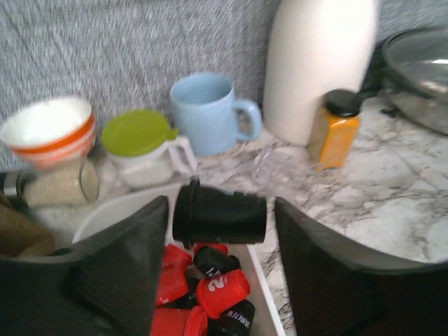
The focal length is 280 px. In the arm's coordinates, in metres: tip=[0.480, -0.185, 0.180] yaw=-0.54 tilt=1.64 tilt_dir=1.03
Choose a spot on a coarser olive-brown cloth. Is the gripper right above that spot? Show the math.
Coarser olive-brown cloth: at (24, 238)
Spot straight below the gripper: (212, 201)
Offset right in the picture ≈ -0.231 m
Offset up in the picture ≈ 0.069 m, after correcting for the viewing angle (in raw pixels, the point is below the landing spot)
Picture right, in the arm's axes = (cos(yaw), sin(yaw)) = (cos(-0.54), sin(-0.54)) = (0.858, -0.514)
Picture up, in the arm's axes = (-sin(yaw), cos(yaw)) = (0.514, 0.858)
Move = offset right × picture right + offset up × picture up = -0.231 × (0.858, -0.514) + 0.069 × (0.514, 0.858) = (-0.163, 0.178) m
New position = tip + move = (0.480, -0.185) + (-0.163, 0.178) = (0.317, -0.007) m
Distance to move = √((-0.163)² + 0.178²) = 0.241 m
Lined up (within 0.02 m)? 0.241 ≥ 0.02, so no
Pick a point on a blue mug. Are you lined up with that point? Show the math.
Blue mug: at (206, 108)
Spot straight below the gripper: (212, 201)
Offset right in the picture ≈ -0.019 m
Offset up in the picture ≈ 0.207 m
Picture right, in the arm's axes = (cos(yaw), sin(yaw)) = (cos(-0.54), sin(-0.54)) = (0.858, -0.514)
Picture up, in the arm's axes = (-sin(yaw), cos(yaw)) = (0.514, 0.858)
Move = offset right × picture right + offset up × picture up = -0.019 × (0.858, -0.514) + 0.207 × (0.514, 0.858) = (0.090, 0.187) m
New position = tip + move = (0.480, -0.185) + (0.090, 0.187) = (0.570, 0.002) m
Distance to move = √(0.090² + 0.187²) = 0.208 m
Lined up (within 0.02 m)? 0.208 ≥ 0.02, so no
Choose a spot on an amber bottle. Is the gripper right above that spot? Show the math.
Amber bottle: at (337, 119)
Spot straight below the gripper: (212, 201)
Offset right in the picture ≈ 0.140 m
Offset up in the picture ≈ 0.179 m
Picture right, in the arm's axes = (cos(yaw), sin(yaw)) = (cos(-0.54), sin(-0.54)) = (0.858, -0.514)
Picture up, in the arm's axes = (-sin(yaw), cos(yaw)) = (0.514, 0.858)
Move = offset right × picture right + offset up × picture up = 0.140 × (0.858, -0.514) + 0.179 × (0.514, 0.858) = (0.212, 0.082) m
New position = tip + move = (0.480, -0.185) + (0.212, 0.082) = (0.692, -0.103) m
Distance to move = √(0.212² + 0.082²) = 0.227 m
Lined up (within 0.02 m)? 0.227 ≥ 0.02, so no
